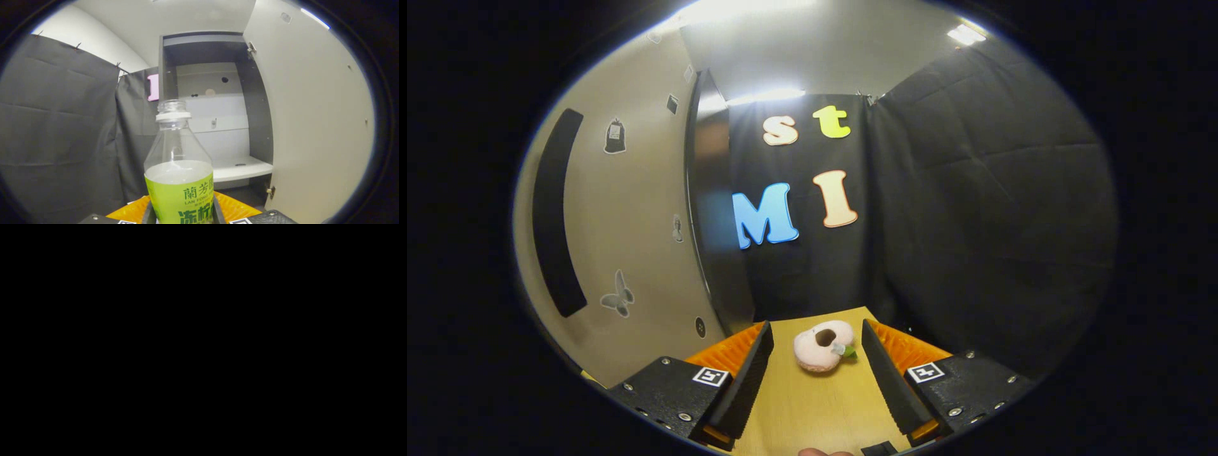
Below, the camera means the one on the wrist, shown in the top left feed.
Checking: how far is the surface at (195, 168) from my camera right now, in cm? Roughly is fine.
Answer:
roughly 8 cm
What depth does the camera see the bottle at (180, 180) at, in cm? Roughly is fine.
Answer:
roughly 7 cm
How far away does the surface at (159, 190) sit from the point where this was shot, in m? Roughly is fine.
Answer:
roughly 0.07 m
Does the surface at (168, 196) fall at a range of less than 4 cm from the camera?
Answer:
no
